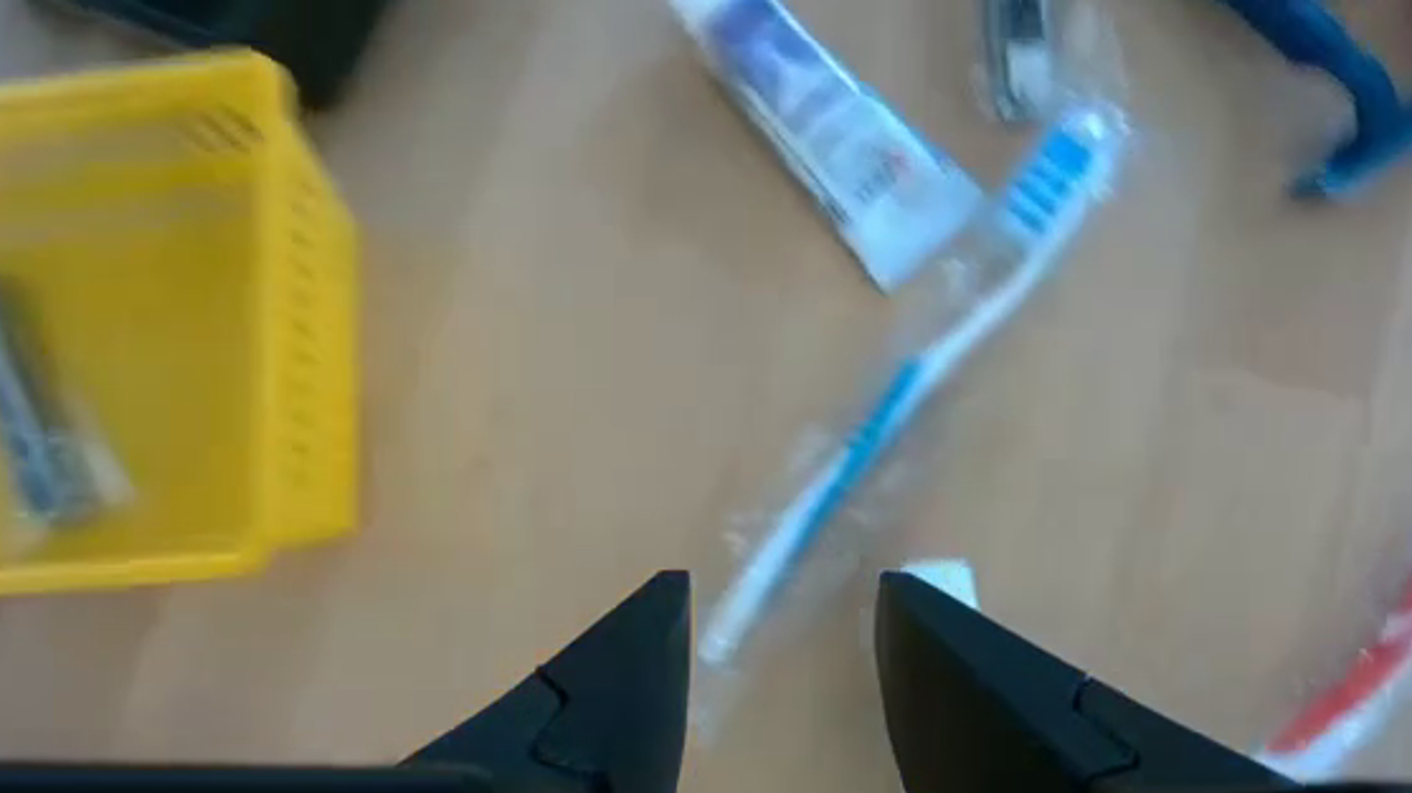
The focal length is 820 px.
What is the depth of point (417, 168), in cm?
22.9
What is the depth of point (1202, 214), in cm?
20.4
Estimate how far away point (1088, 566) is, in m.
0.194
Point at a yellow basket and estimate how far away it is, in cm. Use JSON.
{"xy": [120, 188], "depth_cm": 20.8}
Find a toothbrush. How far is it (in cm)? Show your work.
Position in the image: (1065, 176)
Edges: (723, 665), (1113, 109)
Span in pixels = √((1113 − 723)² + (665 − 109)²) = 679 px
Physical span ≈ 17.3 cm
Depth = focal length × physical span / span in pixels = 820 × 17.3 / 679 = 20.9 cm
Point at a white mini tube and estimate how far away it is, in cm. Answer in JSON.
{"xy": [891, 188], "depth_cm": 21.1}
